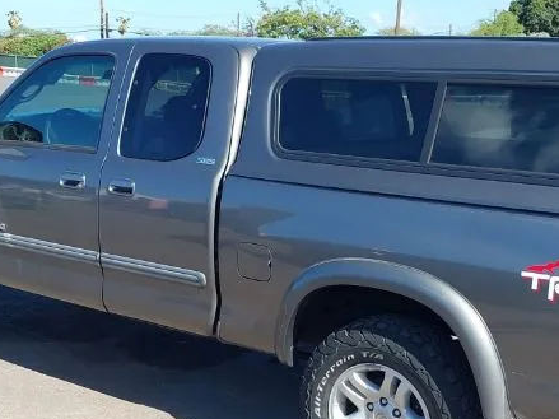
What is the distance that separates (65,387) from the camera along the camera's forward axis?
5.27m

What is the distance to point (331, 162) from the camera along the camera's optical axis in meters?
4.01

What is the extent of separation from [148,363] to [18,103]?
170cm

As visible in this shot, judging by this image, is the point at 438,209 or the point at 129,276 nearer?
the point at 438,209

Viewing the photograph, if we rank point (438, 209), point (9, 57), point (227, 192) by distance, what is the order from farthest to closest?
point (9, 57) → point (227, 192) → point (438, 209)

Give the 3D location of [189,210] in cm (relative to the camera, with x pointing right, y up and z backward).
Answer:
(-42, -1, -437)

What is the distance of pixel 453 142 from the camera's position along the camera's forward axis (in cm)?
372

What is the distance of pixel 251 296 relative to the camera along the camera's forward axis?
422 cm

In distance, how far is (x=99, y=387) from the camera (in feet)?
17.4

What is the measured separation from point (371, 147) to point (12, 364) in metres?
2.87

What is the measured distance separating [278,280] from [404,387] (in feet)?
2.38

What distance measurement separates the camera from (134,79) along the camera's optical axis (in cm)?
485

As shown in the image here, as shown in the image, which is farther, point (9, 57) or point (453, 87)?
point (9, 57)

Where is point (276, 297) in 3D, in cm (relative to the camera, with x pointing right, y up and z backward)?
(-1, -39, -411)

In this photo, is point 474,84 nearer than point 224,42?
Yes

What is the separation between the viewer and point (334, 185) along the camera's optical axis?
3.94 metres

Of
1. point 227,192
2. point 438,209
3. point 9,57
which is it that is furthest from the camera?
point 9,57

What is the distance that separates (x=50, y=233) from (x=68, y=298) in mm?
360

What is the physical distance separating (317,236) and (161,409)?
1656 mm

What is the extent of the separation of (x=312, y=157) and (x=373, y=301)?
26.7 inches

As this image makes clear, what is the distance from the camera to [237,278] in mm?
4254

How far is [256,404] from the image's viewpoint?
5099mm

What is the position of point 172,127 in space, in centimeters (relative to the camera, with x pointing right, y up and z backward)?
(-52, 39, -462)
